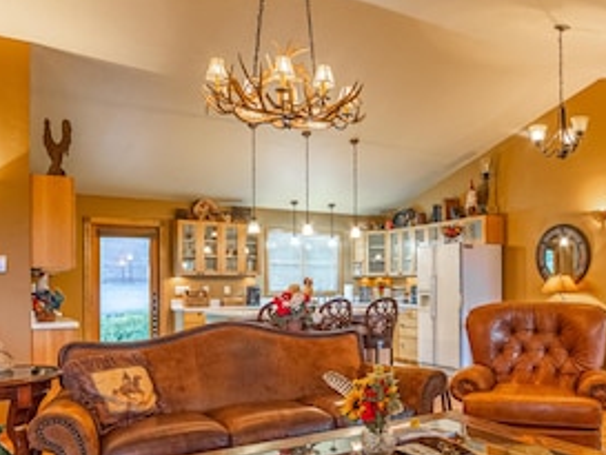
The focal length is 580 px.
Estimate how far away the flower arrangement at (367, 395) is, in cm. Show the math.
Opposite edges: (393, 370), (348, 421)
Real size ~ 24.8 cm
Size in pixels = sqrt((393 - 348)**2 + (421 - 370)**2) = 68 px
Depth = focal length * real size / size in pixels = 580 * 24.8 / 68 = 211.5 cm
